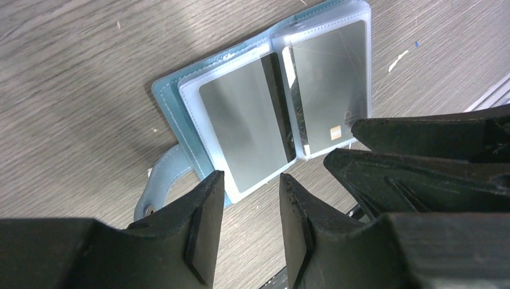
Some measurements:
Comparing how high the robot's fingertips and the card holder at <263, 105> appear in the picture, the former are lower.
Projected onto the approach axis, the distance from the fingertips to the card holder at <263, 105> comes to 43 mm.
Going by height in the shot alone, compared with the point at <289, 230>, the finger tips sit higher.
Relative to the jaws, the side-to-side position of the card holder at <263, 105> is 8 mm to the right.
